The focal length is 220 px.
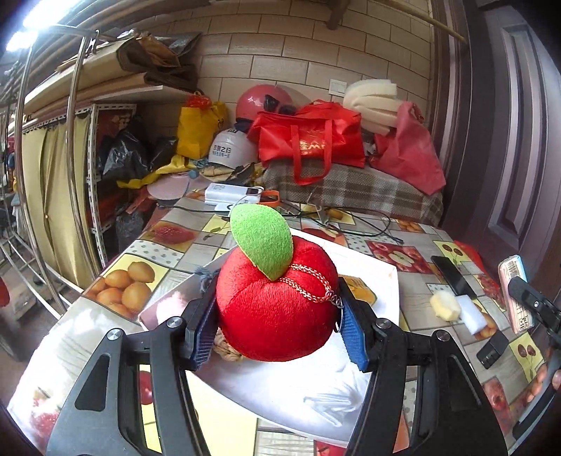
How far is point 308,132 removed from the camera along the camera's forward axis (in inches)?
26.61

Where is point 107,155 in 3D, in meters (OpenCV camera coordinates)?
(-0.731, -0.318, 0.673)

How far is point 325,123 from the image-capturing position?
647mm

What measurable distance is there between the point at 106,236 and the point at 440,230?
1.425m

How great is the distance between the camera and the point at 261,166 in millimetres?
837

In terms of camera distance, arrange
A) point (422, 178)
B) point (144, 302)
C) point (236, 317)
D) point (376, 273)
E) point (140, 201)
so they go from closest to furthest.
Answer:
point (236, 317) < point (144, 302) < point (376, 273) < point (422, 178) < point (140, 201)

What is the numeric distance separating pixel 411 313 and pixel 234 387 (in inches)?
11.45

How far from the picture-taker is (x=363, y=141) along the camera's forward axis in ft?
2.720

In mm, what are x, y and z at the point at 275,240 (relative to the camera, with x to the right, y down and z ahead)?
(-1, 5, 98)

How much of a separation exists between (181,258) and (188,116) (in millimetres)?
620

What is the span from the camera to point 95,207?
0.698 m

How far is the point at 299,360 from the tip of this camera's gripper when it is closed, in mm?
134

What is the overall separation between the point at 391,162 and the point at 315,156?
302 mm

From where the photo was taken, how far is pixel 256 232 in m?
0.099

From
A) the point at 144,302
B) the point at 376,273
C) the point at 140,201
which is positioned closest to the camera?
the point at 144,302

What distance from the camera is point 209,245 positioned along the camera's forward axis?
0.390 metres

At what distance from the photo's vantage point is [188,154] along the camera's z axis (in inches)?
31.82

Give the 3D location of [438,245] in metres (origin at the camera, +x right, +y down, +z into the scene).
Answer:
(0.490, 0.047, 0.525)

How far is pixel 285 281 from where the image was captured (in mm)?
91

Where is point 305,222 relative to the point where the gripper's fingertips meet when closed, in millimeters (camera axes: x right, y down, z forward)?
(70, -54, 416)

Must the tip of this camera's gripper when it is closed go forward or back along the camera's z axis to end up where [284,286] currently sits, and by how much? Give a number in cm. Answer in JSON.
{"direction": "back", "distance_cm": 4.1}

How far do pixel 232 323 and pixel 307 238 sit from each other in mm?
318

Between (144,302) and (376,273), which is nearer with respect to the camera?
(144,302)

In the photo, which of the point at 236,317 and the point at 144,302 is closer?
the point at 236,317

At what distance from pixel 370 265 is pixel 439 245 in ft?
1.219

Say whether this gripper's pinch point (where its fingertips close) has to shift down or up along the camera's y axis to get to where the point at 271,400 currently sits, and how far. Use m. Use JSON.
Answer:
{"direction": "down", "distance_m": 0.128}
